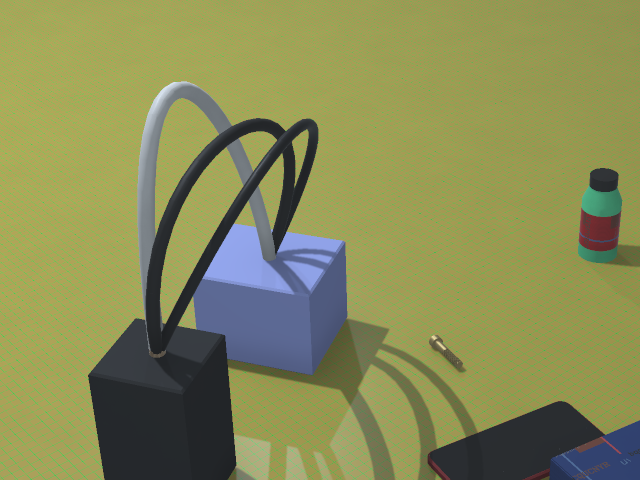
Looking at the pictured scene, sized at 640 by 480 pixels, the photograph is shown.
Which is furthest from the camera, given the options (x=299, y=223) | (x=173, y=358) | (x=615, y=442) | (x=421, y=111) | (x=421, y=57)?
(x=421, y=57)

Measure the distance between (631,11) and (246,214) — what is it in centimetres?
83.9

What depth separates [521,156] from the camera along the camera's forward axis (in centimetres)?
163.3

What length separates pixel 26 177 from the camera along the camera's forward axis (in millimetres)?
1629

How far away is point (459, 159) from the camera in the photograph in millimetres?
1631

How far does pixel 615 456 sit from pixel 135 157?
0.80 meters

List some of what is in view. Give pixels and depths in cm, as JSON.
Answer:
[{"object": "bolt", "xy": [445, 351], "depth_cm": 126.8}, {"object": "phone", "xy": [515, 446], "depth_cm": 114.5}]

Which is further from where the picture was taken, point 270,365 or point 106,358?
point 270,365

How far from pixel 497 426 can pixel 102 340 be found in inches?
16.39

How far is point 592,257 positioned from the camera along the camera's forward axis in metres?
1.41

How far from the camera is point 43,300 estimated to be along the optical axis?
1386 millimetres

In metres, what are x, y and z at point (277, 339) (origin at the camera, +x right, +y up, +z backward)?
(-0.041, -0.096, -1.247)

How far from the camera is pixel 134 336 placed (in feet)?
3.52

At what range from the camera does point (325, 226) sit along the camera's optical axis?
150.0 centimetres

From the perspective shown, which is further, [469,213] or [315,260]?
[469,213]

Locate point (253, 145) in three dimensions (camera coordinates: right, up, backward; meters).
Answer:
(-0.087, 0.123, -1.684)

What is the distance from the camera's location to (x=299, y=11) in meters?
2.09

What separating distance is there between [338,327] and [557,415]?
0.25 metres
